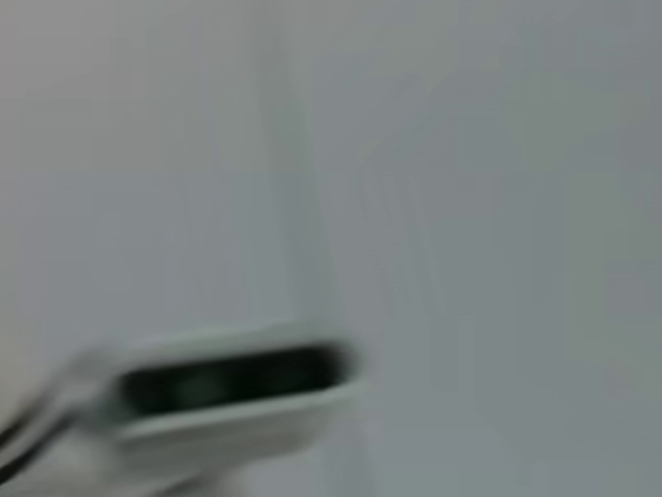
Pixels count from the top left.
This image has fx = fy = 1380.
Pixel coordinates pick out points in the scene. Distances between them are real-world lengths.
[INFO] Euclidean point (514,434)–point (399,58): 263mm
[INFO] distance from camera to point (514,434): 924mm
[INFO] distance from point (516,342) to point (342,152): 173mm
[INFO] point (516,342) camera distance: 925mm
